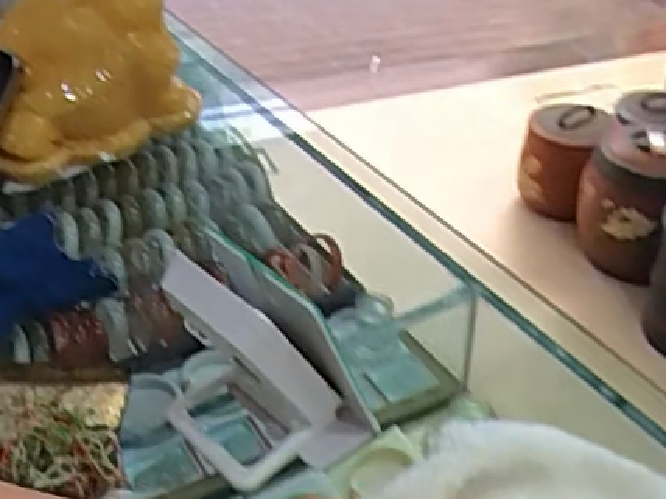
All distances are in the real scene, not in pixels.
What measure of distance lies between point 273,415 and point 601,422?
32.3 centimetres

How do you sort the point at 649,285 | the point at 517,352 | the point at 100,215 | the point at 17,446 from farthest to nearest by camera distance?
1. the point at 649,285
2. the point at 100,215
3. the point at 517,352
4. the point at 17,446

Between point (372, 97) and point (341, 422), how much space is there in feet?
7.816

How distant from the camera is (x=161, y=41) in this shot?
93.4 centimetres

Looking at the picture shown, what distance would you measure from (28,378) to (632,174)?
1790 millimetres

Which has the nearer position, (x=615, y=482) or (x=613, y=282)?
(x=615, y=482)

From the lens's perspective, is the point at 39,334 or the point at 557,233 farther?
the point at 557,233

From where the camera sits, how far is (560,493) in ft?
1.916

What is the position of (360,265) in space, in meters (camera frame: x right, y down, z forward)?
(0.028, 0.016, 0.938)

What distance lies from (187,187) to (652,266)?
4.355ft

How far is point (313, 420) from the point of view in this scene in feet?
2.021

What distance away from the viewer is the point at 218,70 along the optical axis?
1132 millimetres

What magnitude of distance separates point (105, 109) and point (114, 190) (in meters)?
0.164

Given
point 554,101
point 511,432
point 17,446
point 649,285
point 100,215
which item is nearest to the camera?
point 17,446

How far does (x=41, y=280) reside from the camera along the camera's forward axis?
75.9 centimetres

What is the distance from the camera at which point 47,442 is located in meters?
0.552

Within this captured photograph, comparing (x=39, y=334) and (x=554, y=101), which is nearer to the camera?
(x=39, y=334)

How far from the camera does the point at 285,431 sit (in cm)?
63.8

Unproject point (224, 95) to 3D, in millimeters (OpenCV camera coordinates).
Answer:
(-141, -201, 1152)

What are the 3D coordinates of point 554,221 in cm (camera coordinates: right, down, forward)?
(58.4, -7.5, 238.7)

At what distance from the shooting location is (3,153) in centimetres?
88.4

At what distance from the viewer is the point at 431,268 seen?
0.835 meters

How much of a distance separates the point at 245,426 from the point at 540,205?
174.5cm
